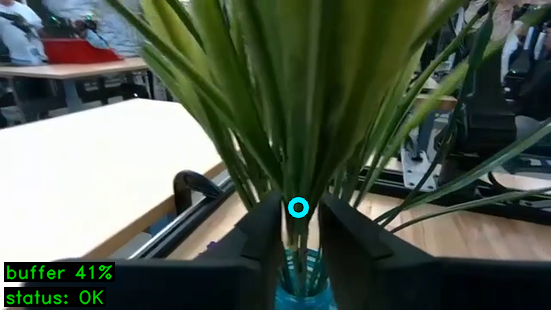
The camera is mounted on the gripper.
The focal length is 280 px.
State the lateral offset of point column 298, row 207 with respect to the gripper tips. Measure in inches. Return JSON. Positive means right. {"right_in": -0.1}
